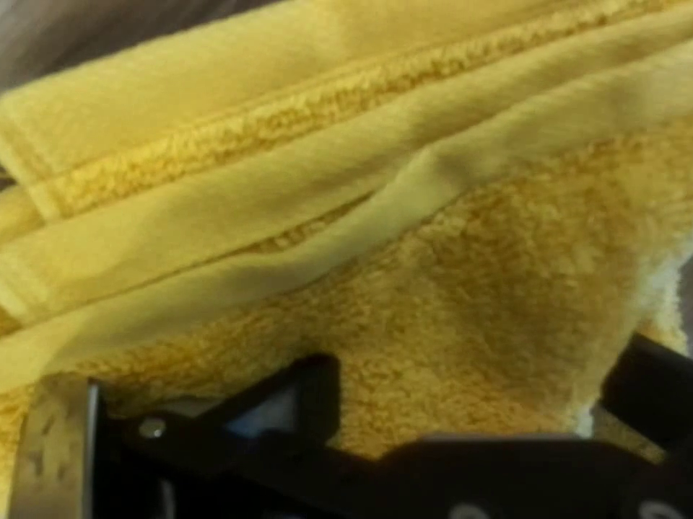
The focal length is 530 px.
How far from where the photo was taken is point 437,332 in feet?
0.44

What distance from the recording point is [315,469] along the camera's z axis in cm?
8.2

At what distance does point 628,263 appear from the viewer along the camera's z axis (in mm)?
125

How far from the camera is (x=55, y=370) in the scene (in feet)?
0.39

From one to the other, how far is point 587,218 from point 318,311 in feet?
0.22

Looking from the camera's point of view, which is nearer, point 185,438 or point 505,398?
point 185,438

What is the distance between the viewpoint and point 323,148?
11.5cm

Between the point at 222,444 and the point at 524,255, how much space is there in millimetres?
79

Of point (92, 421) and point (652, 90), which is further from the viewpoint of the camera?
point (652, 90)

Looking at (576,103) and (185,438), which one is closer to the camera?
(185,438)

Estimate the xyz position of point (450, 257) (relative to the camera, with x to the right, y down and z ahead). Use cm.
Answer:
(2.5, 0.0, 12.7)

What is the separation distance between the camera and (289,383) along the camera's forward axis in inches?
4.58

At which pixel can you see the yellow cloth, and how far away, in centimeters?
(323, 215), 12.2 centimeters

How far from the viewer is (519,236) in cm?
12.4

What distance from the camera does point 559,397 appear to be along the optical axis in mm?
136

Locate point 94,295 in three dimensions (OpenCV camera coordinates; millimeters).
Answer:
(-55, 8, 117)

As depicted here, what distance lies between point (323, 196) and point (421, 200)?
0.02 meters

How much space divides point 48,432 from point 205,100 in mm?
71
